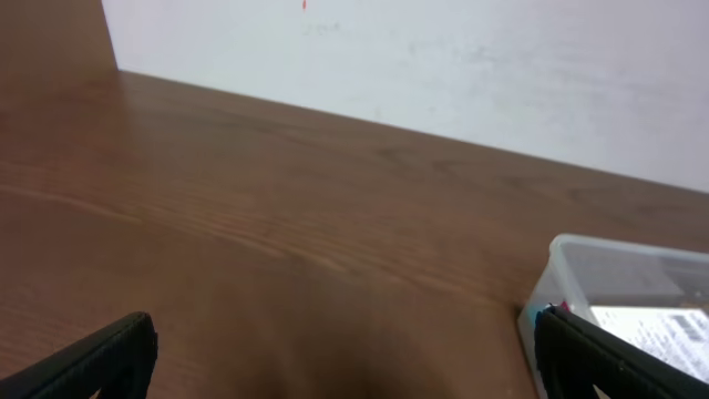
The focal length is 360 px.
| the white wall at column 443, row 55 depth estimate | 543 millimetres |
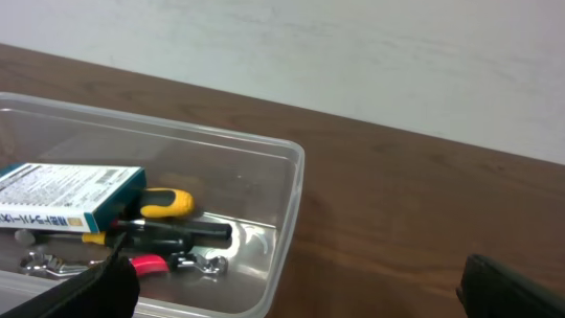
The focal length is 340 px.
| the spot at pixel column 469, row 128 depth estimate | 555 millimetres |
